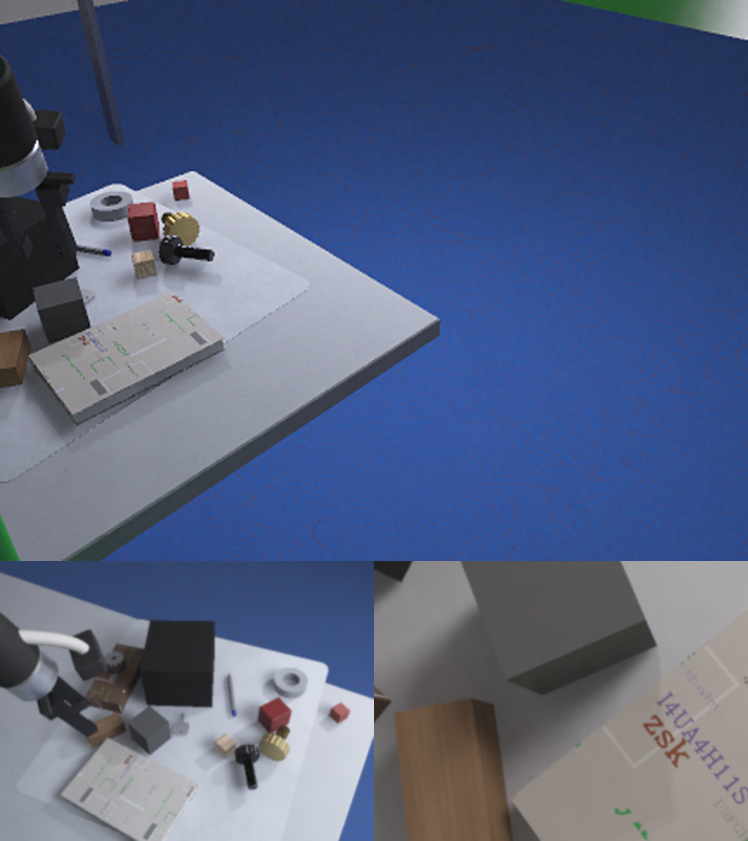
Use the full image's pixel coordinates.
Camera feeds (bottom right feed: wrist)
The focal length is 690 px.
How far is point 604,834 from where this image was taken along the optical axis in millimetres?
243

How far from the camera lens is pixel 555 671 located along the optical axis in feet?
0.779

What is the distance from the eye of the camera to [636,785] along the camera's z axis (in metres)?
0.242

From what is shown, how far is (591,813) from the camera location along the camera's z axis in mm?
245
